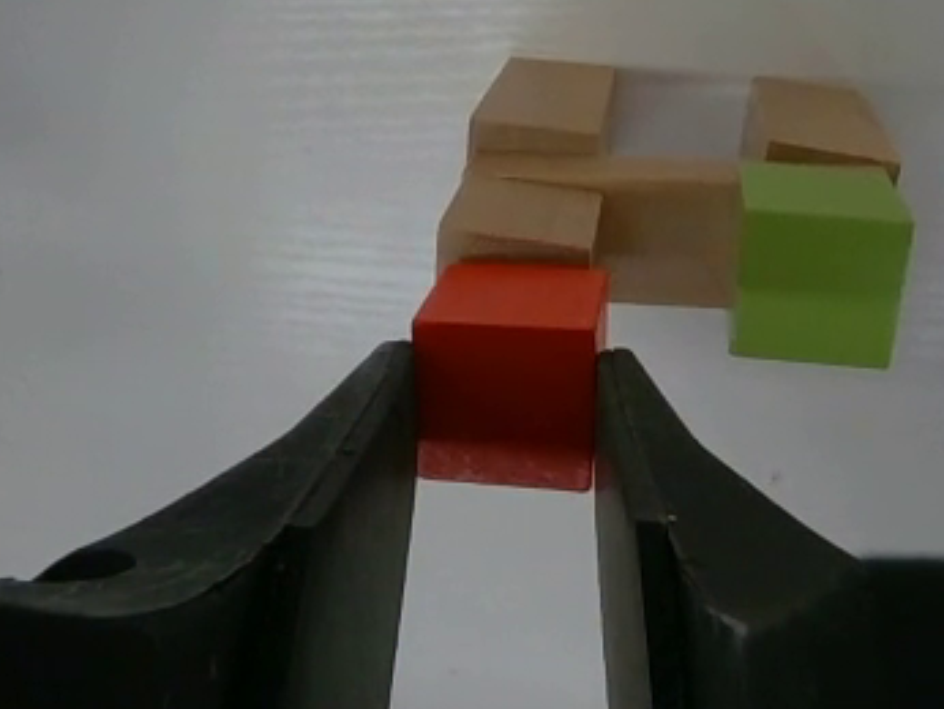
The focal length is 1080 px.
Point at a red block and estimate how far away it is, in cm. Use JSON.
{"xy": [508, 336], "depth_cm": 14.2}
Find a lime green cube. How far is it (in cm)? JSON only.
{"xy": [825, 263], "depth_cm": 16.1}
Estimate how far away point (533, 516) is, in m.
0.291
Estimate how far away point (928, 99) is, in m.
0.236
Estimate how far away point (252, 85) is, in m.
0.254
